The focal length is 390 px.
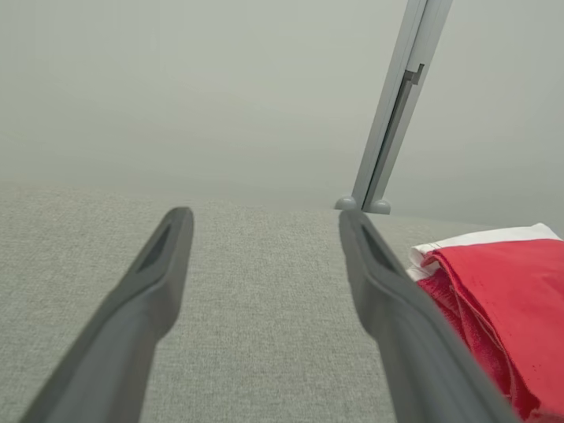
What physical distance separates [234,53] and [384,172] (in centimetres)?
35.0

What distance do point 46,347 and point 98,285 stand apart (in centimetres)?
5.5

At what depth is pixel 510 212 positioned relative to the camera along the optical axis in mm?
794

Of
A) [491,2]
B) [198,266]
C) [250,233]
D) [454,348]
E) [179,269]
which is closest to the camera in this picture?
[454,348]

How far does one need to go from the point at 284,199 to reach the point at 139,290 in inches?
25.79

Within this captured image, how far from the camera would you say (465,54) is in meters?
0.626

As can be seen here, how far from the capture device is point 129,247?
1.017 ft

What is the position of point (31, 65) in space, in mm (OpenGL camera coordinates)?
(-394, 229, -579)

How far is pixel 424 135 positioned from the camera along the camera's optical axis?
696mm

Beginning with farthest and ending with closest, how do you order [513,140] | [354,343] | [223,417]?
[513,140] → [354,343] → [223,417]

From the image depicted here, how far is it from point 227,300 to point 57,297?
0.366ft

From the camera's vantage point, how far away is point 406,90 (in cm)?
65.8

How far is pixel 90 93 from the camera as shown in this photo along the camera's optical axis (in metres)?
0.609

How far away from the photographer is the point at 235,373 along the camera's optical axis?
22.3 centimetres

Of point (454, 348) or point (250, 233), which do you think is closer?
point (454, 348)

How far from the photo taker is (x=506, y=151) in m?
0.721

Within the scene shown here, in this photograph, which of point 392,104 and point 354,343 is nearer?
point 354,343

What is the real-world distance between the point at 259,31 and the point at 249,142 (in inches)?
7.15

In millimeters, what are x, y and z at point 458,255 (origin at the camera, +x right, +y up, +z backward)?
(124, -31, -272)

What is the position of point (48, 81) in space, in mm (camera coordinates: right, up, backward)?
(-373, 208, -593)

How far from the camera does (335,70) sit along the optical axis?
2.035 feet

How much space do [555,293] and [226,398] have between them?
0.733 feet

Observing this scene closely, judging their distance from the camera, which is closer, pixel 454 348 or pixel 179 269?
pixel 454 348
